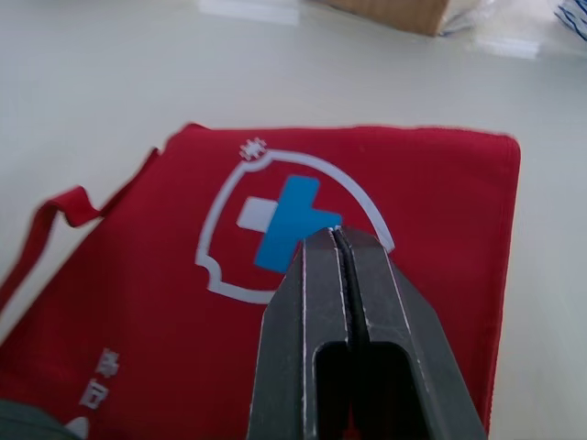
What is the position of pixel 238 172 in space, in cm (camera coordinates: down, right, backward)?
(-1.9, -2.3, -14.4)

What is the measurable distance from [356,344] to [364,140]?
0.318ft

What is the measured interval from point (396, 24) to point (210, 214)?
1.087 ft

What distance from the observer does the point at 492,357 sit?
8.7 cm

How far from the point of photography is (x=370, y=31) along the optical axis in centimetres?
37.7

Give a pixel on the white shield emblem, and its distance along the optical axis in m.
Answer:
[276, 221], 0.127 m

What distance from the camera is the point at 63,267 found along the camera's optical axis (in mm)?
147

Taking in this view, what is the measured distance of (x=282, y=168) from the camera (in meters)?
0.141

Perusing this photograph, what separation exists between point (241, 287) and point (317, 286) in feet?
0.184

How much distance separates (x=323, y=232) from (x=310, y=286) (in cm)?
2.6

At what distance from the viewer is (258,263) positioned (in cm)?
12.1

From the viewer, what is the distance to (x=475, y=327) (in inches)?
3.58

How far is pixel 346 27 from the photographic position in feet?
1.250

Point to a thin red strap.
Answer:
(49, 214)

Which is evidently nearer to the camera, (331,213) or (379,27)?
(331,213)

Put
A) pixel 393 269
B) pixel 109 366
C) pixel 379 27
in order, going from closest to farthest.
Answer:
pixel 393 269 < pixel 109 366 < pixel 379 27

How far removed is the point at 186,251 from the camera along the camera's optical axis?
13.0 cm

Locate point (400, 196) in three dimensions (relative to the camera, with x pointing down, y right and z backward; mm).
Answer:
(-8, 36, -121)

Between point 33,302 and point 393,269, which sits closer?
point 393,269
